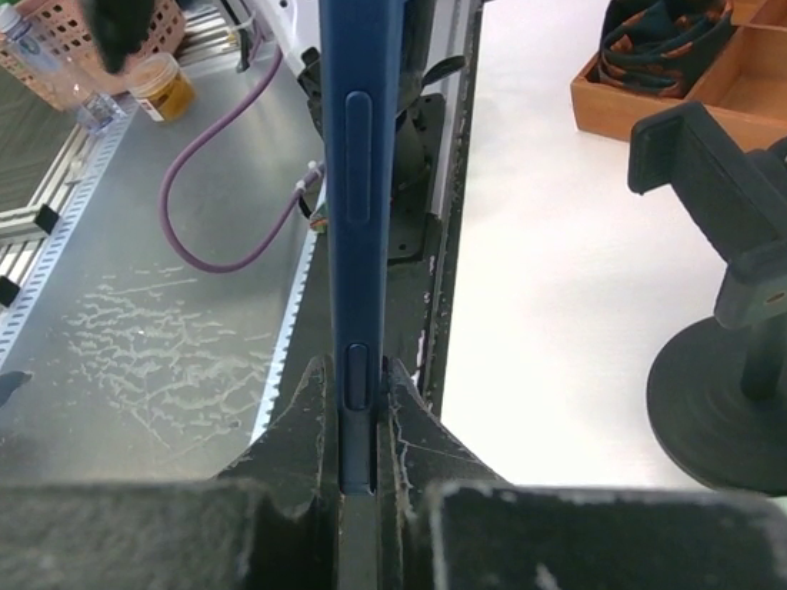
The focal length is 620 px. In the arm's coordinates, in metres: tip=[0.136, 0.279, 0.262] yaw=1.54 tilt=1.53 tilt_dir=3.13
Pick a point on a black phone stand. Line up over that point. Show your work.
Black phone stand: pixel (764, 390)
Where the gripper would land: (528, 584)
Error right in the image ≈ 0.142 m
Error up in the image ≈ 0.078 m
Image right, in the arm's axes = (cos(yaw), sin(yaw)) = (cos(1.54), sin(1.54)) = (0.031, 1.000)
Image up, in the arm's axes = (-sin(yaw), cos(yaw)) = (-1.000, 0.031)
Move = error right · image right + error up · image up = 0.142 · (0.031, 1.000) + 0.078 · (-1.000, 0.031) = (-0.074, 0.144) m
New position = tip + move = (0.136, 0.279) + (-0.074, 0.144) = (0.062, 0.423) m
Distance to move = √((-0.074)² + 0.144²) = 0.162 m
Lined up already (within 0.02 m)? 0.162 ≥ 0.02, so no
